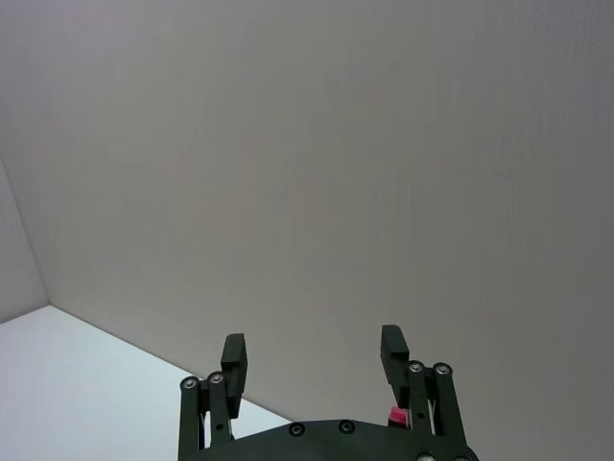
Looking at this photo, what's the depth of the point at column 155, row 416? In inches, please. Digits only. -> 16.4
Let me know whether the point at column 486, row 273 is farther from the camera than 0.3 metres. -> Nope
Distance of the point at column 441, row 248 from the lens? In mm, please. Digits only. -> 242
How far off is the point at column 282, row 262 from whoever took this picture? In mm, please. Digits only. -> 336
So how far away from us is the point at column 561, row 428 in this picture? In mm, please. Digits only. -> 227
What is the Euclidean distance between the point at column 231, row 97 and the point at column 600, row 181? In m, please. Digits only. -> 0.258
